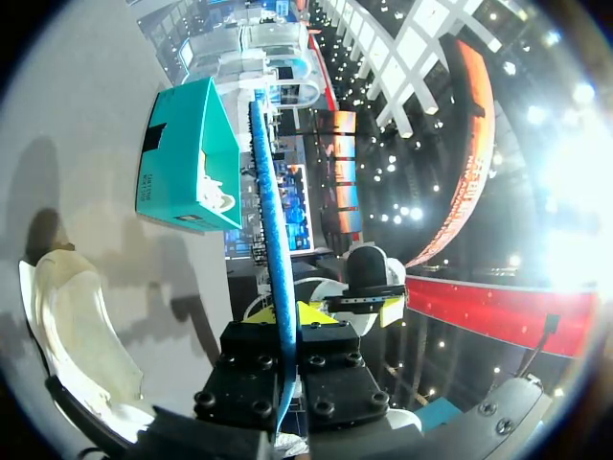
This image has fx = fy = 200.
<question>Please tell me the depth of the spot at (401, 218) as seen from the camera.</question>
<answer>Approximately 5.070 meters.</answer>
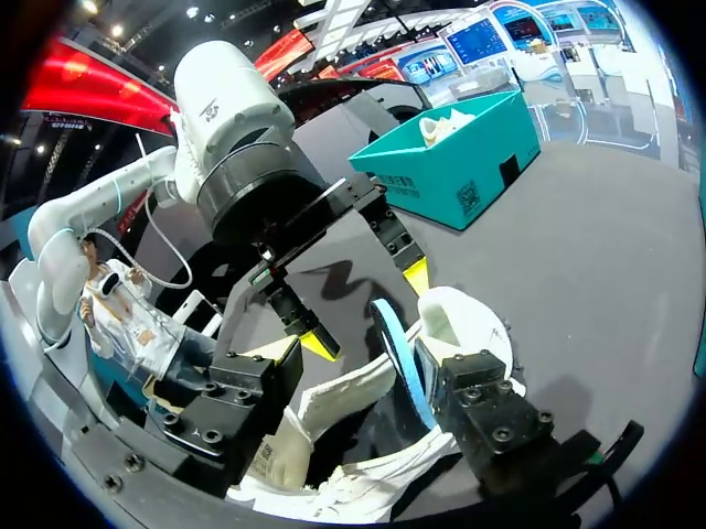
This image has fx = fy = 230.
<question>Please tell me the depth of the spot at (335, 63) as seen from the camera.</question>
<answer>Approximately 4.612 meters.</answer>
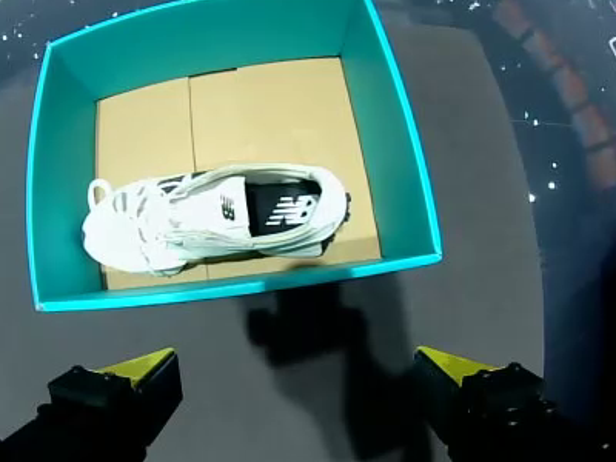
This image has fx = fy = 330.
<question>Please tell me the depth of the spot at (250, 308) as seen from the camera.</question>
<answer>Approximately 0.373 meters.</answer>
